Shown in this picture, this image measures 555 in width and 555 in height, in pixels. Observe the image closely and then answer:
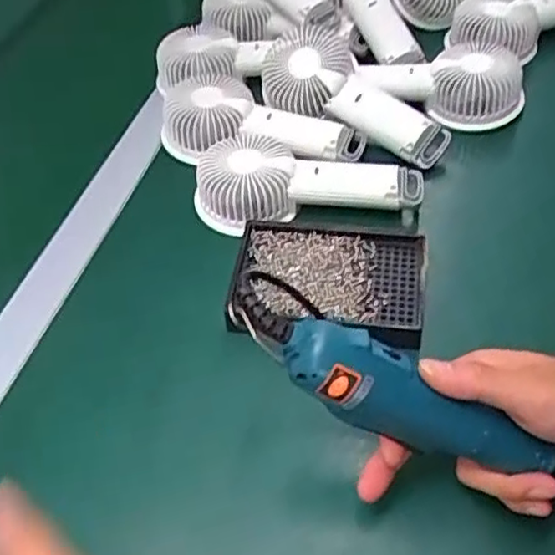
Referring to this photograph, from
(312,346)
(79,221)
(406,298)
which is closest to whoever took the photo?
(312,346)

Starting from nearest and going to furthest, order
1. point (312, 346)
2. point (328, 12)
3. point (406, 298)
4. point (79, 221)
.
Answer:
1. point (312, 346)
2. point (406, 298)
3. point (79, 221)
4. point (328, 12)

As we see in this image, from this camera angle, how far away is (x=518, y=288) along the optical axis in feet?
1.769

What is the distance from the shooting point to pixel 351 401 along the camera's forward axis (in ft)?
1.075

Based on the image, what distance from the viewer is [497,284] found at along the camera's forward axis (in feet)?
1.779

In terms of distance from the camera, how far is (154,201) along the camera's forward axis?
55.8 centimetres

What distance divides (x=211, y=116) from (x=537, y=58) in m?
0.329

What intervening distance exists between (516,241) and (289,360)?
31.4 centimetres

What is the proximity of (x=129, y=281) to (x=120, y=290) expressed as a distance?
0.010 metres

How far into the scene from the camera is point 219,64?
2.013ft

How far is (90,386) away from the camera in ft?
1.633

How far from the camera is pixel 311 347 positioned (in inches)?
12.74

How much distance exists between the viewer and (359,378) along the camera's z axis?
322 millimetres

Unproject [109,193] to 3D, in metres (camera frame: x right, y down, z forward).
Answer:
(-0.150, -0.075, 0.597)

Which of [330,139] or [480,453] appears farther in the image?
[330,139]

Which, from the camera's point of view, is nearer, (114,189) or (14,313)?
(14,313)

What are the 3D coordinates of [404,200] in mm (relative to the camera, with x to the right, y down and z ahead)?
(100, -61, 517)

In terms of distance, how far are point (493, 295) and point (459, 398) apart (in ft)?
0.737

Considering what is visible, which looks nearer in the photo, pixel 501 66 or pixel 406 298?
pixel 406 298

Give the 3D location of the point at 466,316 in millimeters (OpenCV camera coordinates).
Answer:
(151, 31, 527)

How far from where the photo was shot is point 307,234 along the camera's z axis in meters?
0.504

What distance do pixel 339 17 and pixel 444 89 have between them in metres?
0.147

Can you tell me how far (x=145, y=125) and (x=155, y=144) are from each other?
20 millimetres
